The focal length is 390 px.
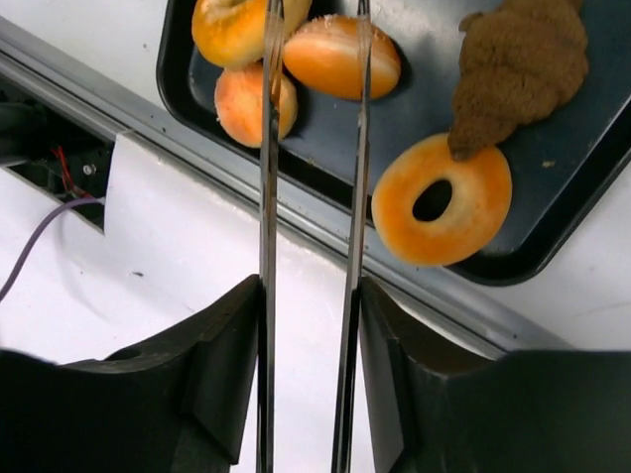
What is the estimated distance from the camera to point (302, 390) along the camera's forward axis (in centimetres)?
41.3

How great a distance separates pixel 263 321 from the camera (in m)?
0.141

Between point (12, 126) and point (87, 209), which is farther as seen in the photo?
point (87, 209)

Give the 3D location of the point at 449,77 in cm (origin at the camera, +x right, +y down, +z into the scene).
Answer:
(9.3, -10.9, 26.4)

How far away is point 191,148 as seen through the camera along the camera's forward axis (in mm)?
371

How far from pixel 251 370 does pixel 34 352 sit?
65.0 centimetres

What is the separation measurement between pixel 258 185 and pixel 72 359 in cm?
43.9

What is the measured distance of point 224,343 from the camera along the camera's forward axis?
98mm

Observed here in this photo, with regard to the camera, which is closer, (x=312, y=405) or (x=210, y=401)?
(x=210, y=401)

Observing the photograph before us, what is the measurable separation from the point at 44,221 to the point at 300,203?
348mm

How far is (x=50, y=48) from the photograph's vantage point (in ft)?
1.298

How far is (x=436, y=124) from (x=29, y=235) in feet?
1.704

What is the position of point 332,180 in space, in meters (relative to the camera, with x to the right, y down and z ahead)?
(0.014, -0.046, 0.320)

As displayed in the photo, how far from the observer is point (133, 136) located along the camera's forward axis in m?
0.390

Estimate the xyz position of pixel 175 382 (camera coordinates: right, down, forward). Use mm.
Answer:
(-24, 25, 68)

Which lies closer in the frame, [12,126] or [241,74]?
[241,74]

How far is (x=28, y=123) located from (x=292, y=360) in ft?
1.178

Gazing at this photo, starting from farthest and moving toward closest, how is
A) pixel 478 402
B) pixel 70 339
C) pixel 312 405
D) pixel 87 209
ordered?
pixel 70 339 > pixel 87 209 > pixel 312 405 > pixel 478 402

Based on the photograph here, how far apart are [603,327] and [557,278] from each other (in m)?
0.051

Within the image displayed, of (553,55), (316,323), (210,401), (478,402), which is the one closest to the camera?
(478,402)

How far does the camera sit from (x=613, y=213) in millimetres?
253

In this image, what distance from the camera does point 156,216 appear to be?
409mm

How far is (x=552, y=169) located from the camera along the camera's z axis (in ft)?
0.851
